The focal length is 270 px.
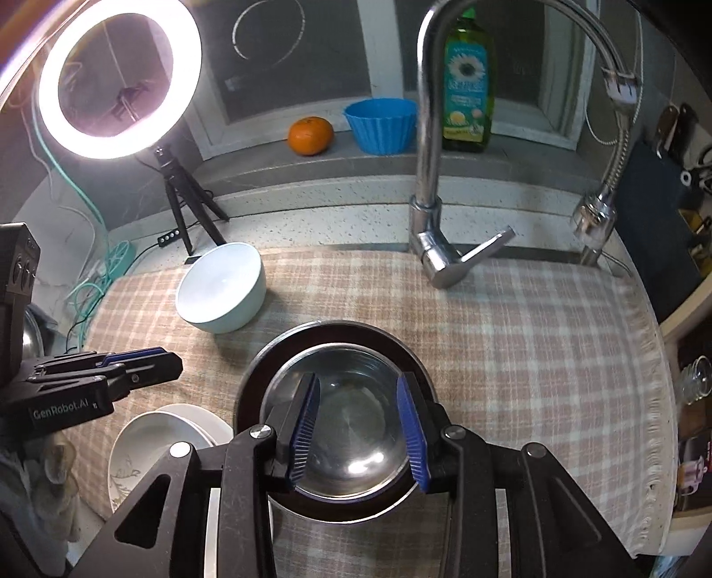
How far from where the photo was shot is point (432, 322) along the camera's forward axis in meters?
0.260

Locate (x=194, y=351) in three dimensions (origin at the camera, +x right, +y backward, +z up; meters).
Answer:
(-0.190, -0.277, -0.049)

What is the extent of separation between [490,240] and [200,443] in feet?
1.042

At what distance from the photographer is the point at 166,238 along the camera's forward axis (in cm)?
44.3

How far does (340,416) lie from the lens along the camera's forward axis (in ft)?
0.577

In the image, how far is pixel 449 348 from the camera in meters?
0.245

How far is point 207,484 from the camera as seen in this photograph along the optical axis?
6.2 cm

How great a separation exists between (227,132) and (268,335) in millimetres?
432

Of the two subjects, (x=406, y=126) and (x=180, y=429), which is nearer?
(x=180, y=429)

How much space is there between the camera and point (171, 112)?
0.203 meters

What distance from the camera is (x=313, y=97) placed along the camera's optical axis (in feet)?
1.199

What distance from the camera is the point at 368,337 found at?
0.191 metres

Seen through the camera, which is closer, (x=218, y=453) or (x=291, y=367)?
(x=218, y=453)

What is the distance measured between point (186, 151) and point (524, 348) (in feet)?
2.084

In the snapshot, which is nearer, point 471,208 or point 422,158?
point 422,158

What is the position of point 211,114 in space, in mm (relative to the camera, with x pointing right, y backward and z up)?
(-283, -376, 379)
